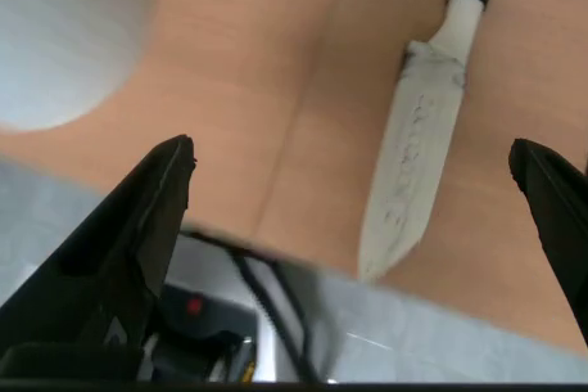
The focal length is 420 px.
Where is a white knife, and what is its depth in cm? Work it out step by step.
Location: (433, 76)
Endpoints: (395, 94), (457, 111)
Apparent size = √((457 - 395)² + (111 - 94)²) = 64 px
True size ≈ 4.5 cm
Depth = focal length · true size / apparent size = 420 · 4.5 / 64 = 29.5 cm
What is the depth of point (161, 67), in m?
0.322
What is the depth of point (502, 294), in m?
0.290
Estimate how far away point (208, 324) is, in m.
1.089
